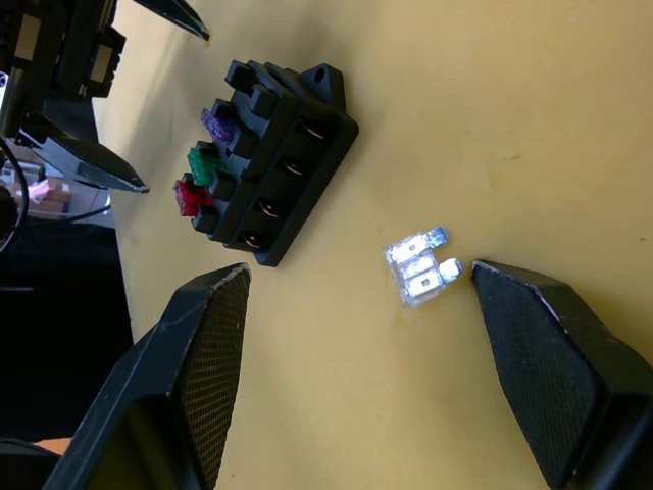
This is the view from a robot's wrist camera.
| the pale fuse depth value | 10.9 cm |
| depth order the spot at pixel (482, 291) vs the spot at pixel (223, 164) - farther | the spot at pixel (223, 164) |
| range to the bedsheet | bedsheet not visible |
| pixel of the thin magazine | not in the image |
